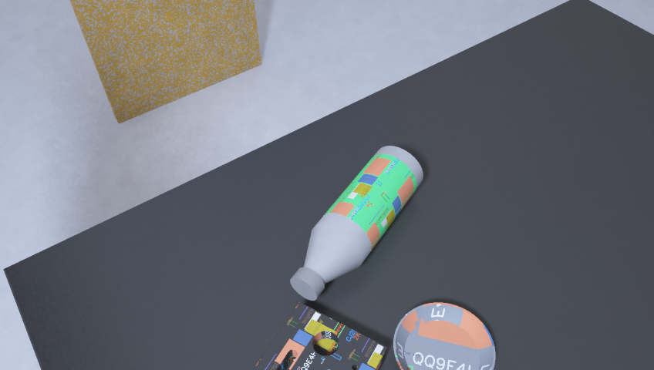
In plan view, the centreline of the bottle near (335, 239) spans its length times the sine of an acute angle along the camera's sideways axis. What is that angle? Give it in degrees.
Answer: ~34 deg
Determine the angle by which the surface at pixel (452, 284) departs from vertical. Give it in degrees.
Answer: ~90 deg
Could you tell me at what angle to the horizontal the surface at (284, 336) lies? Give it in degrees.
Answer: ~0 deg
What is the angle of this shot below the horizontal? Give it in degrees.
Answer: ~49 deg
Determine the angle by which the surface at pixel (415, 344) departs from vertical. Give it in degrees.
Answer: ~90 deg
